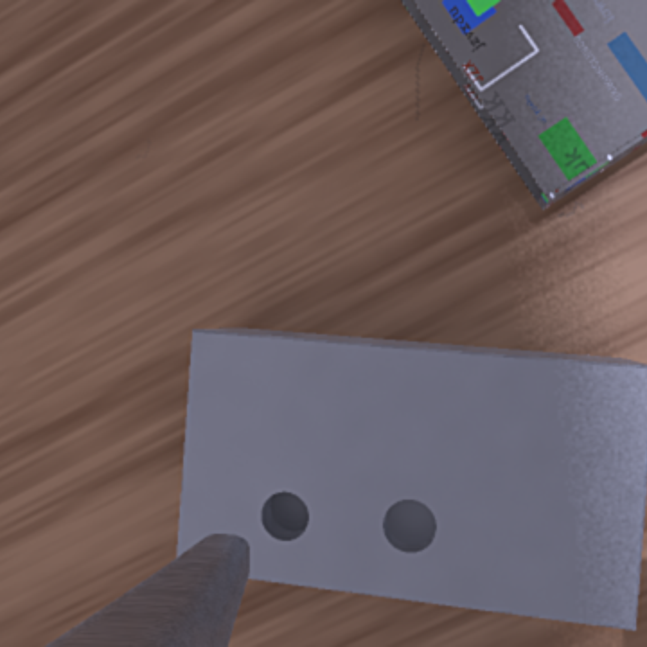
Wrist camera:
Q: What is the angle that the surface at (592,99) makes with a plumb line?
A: around 90 deg
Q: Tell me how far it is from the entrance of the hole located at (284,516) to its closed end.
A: around 0.7 centimeters
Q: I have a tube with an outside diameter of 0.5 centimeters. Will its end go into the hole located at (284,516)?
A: yes
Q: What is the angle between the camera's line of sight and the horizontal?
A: around 79 deg
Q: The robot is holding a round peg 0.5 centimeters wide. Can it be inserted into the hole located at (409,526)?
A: yes
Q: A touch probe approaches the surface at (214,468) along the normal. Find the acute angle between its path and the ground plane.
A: around 90 deg
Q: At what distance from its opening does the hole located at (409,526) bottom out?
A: around 0.5 centimeters
